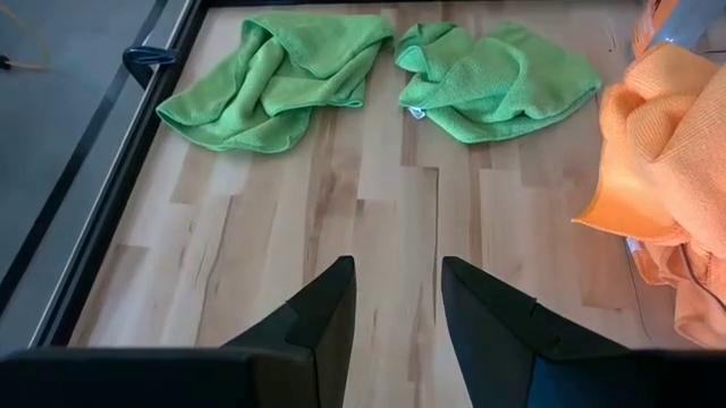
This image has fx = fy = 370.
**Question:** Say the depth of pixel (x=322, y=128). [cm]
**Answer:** 45.0

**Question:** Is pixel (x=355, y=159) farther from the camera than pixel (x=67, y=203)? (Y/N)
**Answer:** N

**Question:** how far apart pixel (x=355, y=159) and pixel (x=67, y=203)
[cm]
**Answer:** 161.7

